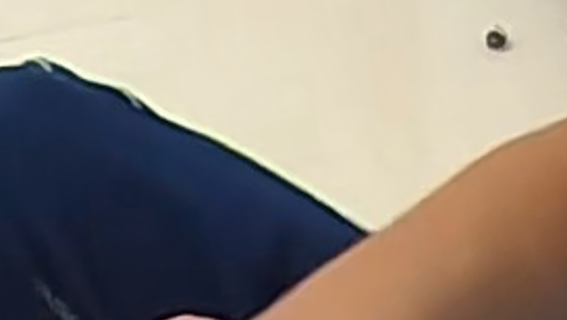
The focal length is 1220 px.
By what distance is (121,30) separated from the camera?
1.42 meters

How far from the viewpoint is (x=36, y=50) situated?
4.710 ft

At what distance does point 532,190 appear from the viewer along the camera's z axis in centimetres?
37.0

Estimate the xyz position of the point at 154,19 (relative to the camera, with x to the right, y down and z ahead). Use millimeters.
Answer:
(-147, -161, 1409)

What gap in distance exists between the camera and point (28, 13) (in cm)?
141.8

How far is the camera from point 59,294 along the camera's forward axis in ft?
1.45

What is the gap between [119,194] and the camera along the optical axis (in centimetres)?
45.8

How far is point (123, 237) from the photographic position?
0.45 metres

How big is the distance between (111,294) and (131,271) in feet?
0.04

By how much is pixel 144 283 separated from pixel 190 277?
1.7 centimetres

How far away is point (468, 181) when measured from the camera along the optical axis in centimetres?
38.6

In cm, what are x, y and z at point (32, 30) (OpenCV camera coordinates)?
(-28.6, -14.8, 141.0)

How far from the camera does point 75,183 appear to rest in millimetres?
460

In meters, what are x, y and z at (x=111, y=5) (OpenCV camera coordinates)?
(-0.199, -0.179, 1.424)
